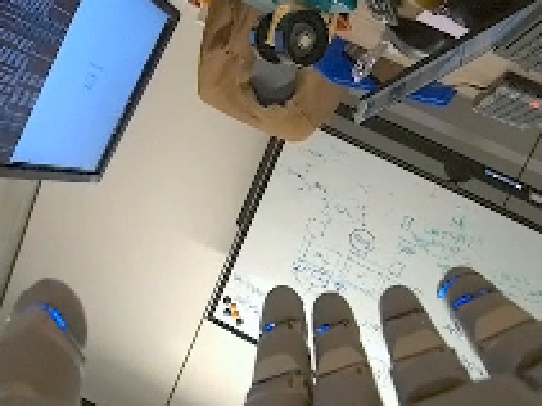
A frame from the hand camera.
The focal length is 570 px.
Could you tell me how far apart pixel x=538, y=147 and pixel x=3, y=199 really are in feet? 6.4ft
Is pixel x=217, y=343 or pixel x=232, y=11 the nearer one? pixel x=232, y=11
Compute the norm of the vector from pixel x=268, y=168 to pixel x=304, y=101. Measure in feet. 0.9ft
